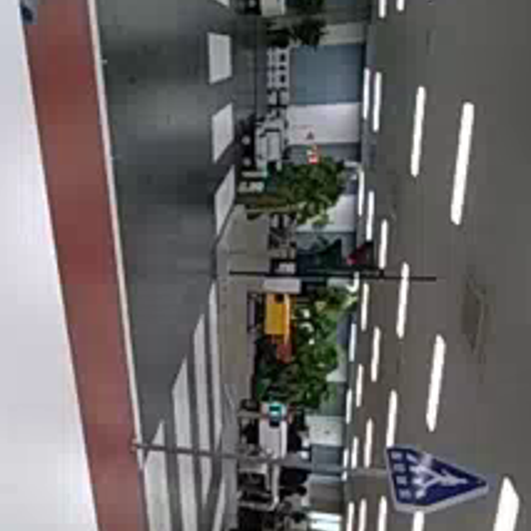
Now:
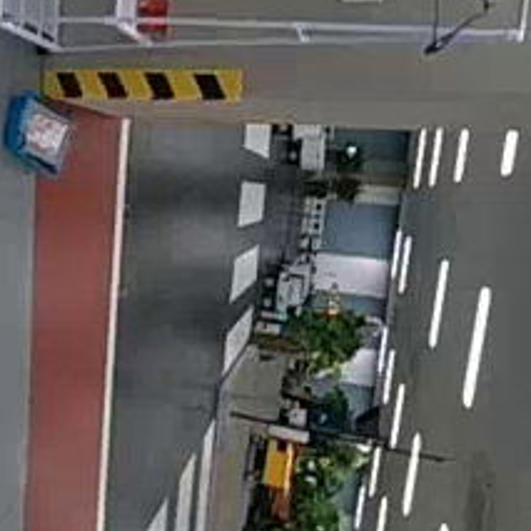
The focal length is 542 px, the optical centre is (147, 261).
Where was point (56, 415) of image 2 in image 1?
[75, 286]
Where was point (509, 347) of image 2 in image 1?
[497, 157]
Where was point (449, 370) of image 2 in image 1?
[434, 196]
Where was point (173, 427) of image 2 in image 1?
[180, 291]
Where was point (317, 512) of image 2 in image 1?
[317, 350]
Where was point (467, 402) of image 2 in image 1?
[456, 219]
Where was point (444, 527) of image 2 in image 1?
[440, 337]
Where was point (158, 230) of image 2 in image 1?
[136, 95]
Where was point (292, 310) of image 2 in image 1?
[273, 165]
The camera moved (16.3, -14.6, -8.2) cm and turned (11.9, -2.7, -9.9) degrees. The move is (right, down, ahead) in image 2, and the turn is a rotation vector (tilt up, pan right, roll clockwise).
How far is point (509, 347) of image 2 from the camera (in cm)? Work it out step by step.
In image 1: (497, 157)
Lens distortion: small
Without the rotation = (497, 157) rotated by (-11.9, 2.7, 9.9) degrees = (535, 334)
Parallax in x = 535 - 509 = 26 px
Pixels from centre = 535 - 147 = 388 px
Depth = (focal length × move right - pixels from centre × move ahead) / parallax = (542 × 16.3 - 388 × (-8.2)) / 26 = (8834.6 - (-3181.6)) / 26 = 12016.2 / 26 = 462.2 cm
